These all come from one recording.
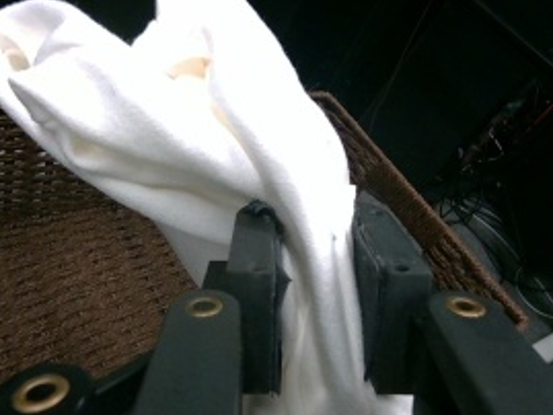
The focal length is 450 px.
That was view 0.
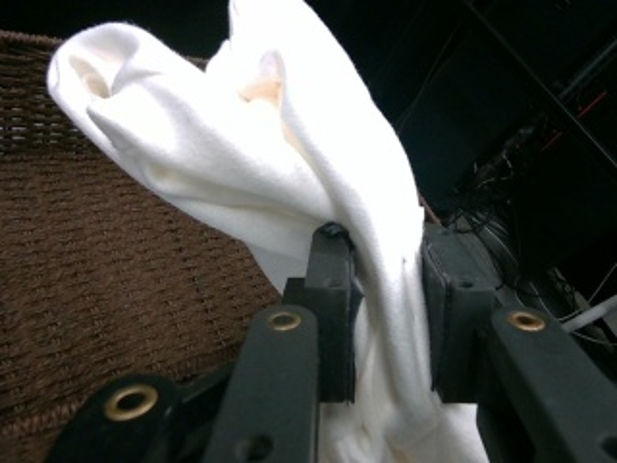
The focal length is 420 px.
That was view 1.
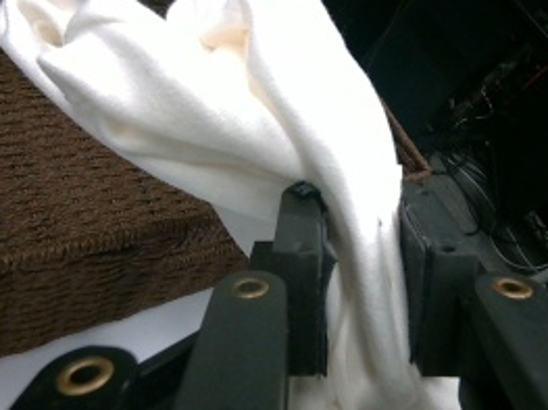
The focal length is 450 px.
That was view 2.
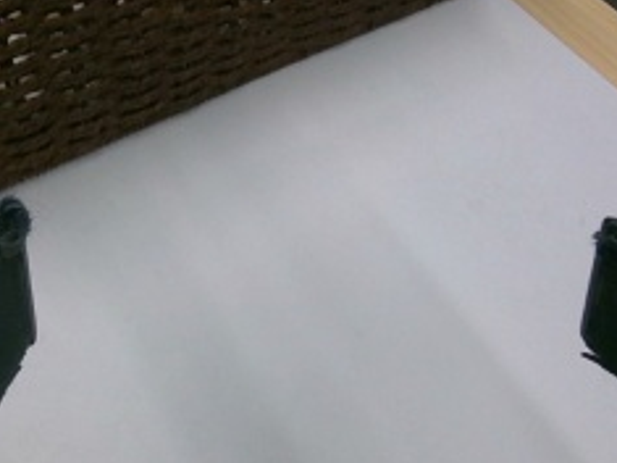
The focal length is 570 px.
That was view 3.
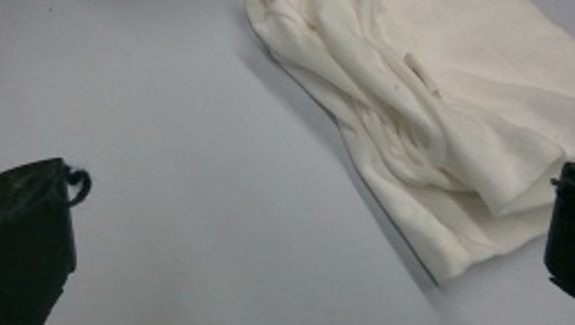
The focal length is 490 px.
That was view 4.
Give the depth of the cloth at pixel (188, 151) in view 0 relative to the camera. 94 mm
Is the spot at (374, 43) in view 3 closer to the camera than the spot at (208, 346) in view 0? No
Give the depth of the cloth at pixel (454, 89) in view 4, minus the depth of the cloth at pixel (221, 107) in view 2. 142 mm
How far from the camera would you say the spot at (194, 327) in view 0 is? 65 mm
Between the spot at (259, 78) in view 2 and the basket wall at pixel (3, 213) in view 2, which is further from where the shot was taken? The basket wall at pixel (3, 213) in view 2
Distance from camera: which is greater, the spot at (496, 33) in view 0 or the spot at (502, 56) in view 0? The spot at (502, 56) in view 0
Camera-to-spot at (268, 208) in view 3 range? 276 mm
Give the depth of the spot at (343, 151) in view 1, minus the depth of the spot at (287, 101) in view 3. -221 mm
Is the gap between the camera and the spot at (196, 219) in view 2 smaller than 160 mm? No
